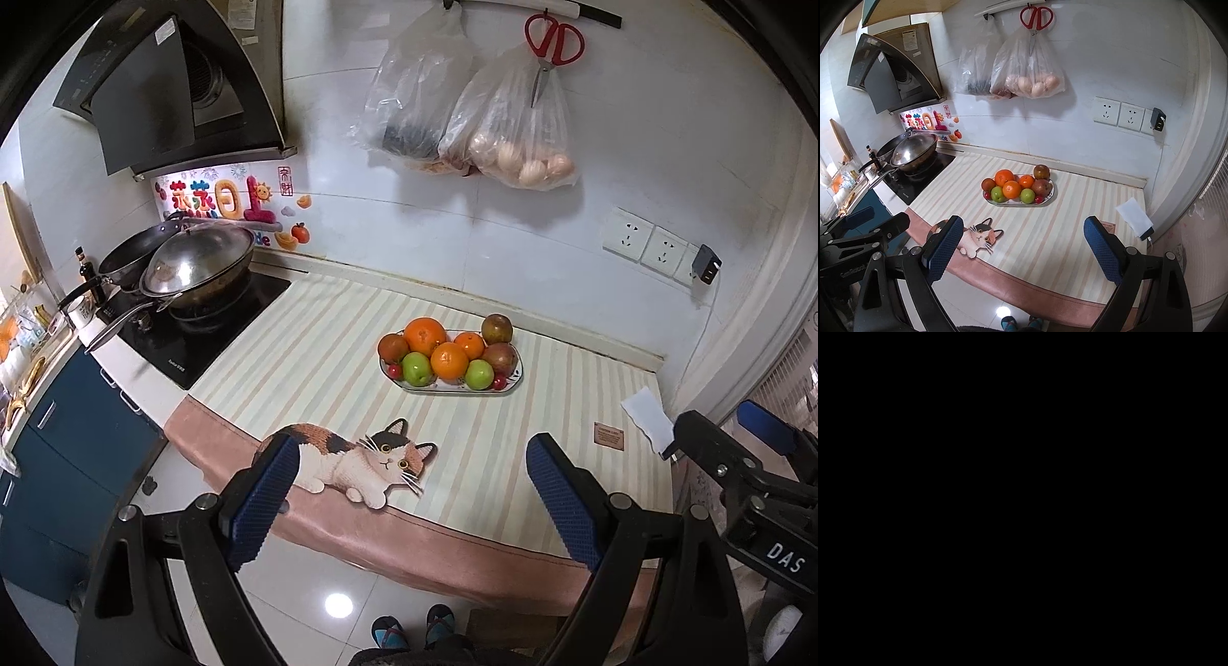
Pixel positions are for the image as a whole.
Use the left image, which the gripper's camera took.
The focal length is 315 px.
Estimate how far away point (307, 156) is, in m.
0.594
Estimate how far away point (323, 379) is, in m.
0.576
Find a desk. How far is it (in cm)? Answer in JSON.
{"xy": [327, 328], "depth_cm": 67.3}
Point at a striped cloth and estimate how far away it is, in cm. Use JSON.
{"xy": [490, 461], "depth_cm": 47.3}
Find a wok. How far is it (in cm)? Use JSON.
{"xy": [204, 261], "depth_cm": 55.9}
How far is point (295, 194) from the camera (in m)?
0.678
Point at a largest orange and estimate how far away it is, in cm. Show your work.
Pixel: (425, 336)
Opposite edges: (409, 348), (438, 322)
Apparent size = √((438 − 409)² + (348 − 322)²) = 39 px
Physical size ≈ 7.3 cm
Depth = focal length × physical size / apparent size = 315 × 7.3 / 39 = 59.0 cm
